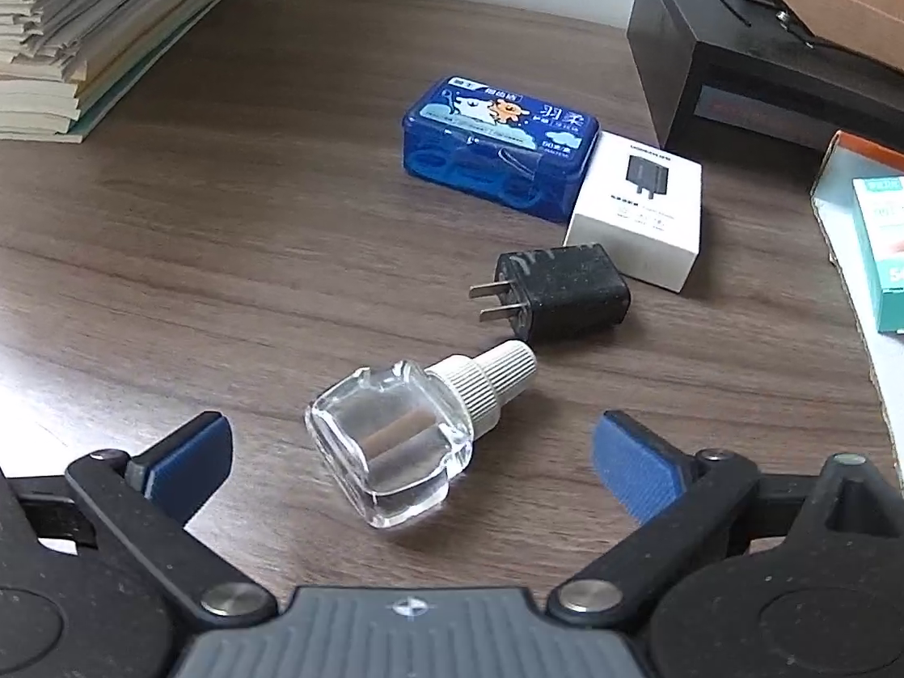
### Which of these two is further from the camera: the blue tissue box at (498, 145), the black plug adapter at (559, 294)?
the blue tissue box

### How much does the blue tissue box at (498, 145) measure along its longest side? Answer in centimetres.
8.8 cm

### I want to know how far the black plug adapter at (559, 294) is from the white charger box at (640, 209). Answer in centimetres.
6.7 cm

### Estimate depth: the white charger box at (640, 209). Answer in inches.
9.9 in

